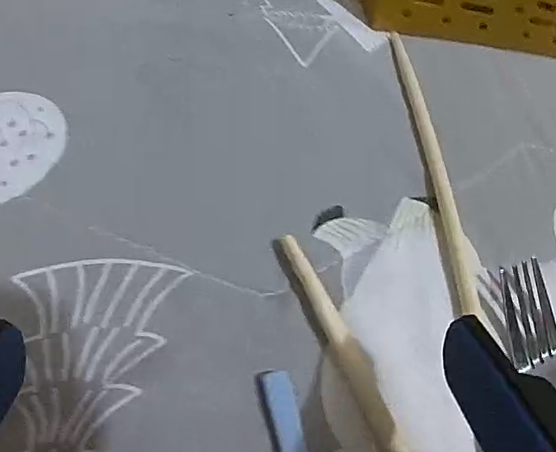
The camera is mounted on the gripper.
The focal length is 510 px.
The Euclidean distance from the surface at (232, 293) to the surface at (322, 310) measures 27 mm.
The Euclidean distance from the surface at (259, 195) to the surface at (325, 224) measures 24 mm.
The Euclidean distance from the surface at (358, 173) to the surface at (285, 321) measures 65 mm.
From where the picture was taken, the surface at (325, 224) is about 171 mm away.
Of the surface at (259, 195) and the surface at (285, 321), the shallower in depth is the surface at (285, 321).
